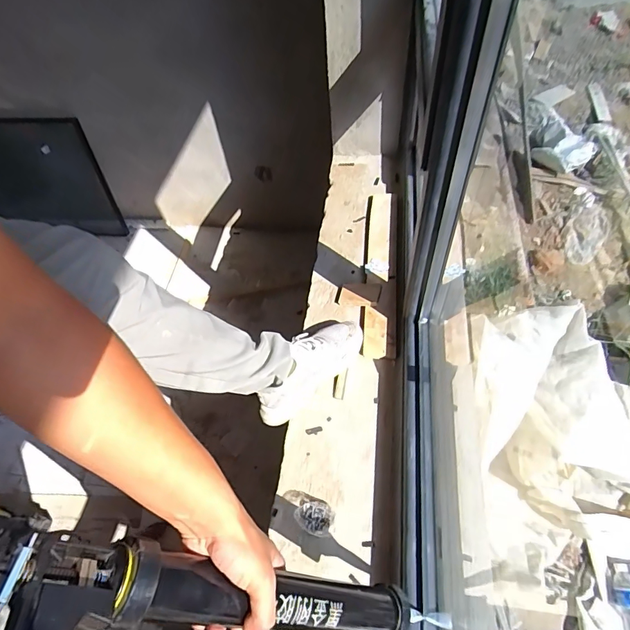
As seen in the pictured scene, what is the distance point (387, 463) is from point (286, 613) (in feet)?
1.32

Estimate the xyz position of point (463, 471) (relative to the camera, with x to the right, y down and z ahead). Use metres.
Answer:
(0.277, 0.292, 0.762)

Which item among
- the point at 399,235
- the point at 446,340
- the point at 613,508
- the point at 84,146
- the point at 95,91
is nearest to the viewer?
the point at 446,340

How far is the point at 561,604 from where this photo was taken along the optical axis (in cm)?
119.2

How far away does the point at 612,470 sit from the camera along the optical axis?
40.84 inches

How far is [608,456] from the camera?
104.9 cm

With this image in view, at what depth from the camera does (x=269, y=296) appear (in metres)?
1.96

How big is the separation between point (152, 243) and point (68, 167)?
53.1 centimetres

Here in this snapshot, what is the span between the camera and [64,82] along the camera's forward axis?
1778 millimetres

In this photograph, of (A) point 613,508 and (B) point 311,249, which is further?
(B) point 311,249

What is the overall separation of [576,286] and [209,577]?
2313 mm

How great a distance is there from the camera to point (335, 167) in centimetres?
132.9

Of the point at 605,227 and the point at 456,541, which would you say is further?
the point at 605,227

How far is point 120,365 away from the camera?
32.6 centimetres

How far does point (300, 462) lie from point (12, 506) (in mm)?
1314

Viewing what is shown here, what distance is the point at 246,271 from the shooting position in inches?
86.05

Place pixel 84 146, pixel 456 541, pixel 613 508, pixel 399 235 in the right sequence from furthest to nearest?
pixel 84 146 → pixel 613 508 → pixel 399 235 → pixel 456 541

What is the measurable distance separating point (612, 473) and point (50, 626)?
1239mm

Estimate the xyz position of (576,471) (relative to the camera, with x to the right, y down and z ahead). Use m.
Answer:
(0.799, 0.477, 1.251)

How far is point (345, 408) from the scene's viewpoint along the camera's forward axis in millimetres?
852

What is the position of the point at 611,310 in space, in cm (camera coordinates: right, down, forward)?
(133.4, -2.0, 184.0)

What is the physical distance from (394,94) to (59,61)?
143.0cm

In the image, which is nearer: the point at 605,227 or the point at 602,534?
the point at 602,534
